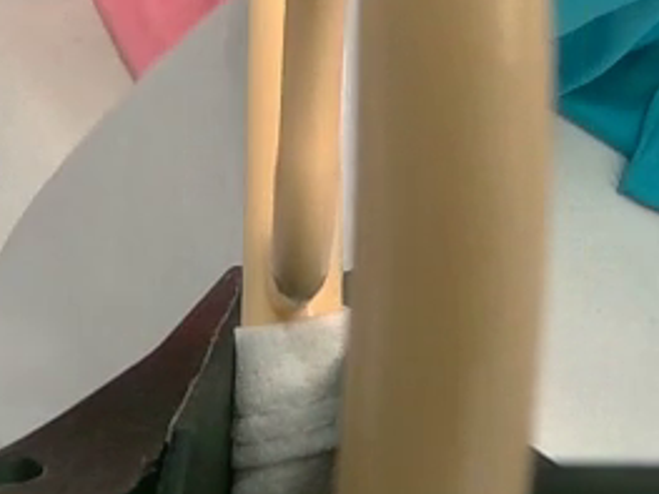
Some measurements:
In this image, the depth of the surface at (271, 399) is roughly 0.094 m.
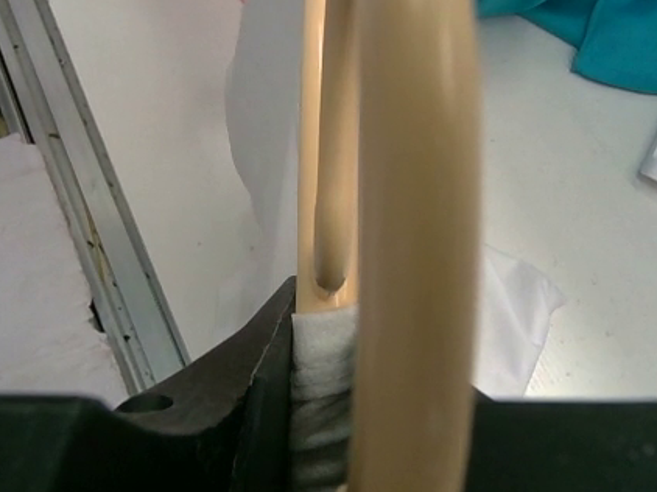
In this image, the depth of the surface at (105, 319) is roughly 0.428 m.
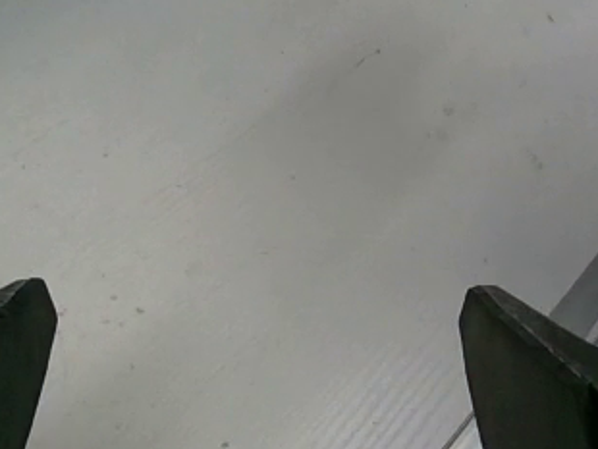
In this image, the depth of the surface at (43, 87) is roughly 0.338 m.
